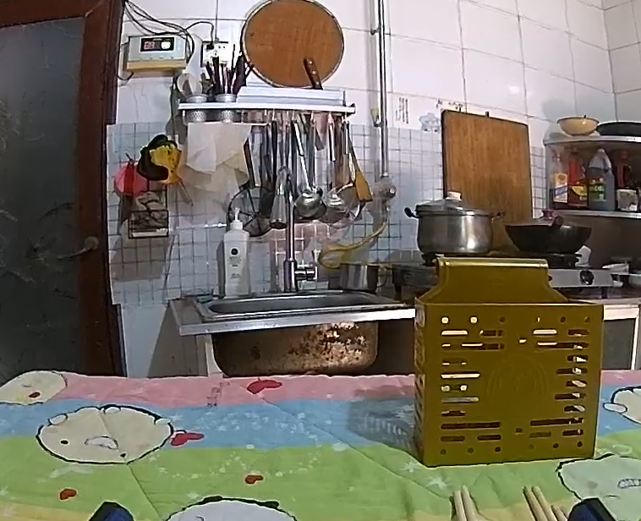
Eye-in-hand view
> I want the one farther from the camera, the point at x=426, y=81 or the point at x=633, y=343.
The point at x=426, y=81
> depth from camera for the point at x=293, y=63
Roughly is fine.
1.8 m
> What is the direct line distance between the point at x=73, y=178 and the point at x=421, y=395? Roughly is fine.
1.5 m
